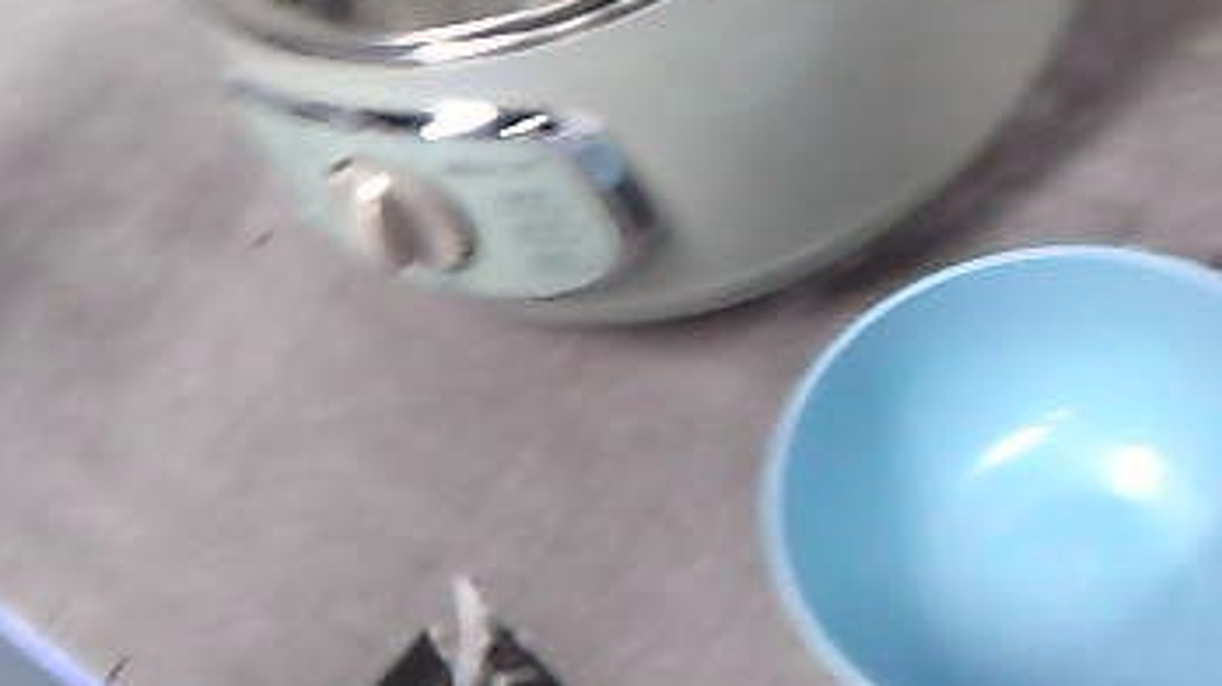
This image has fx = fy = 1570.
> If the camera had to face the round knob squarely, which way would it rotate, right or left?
Left
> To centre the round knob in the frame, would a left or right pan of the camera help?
Left
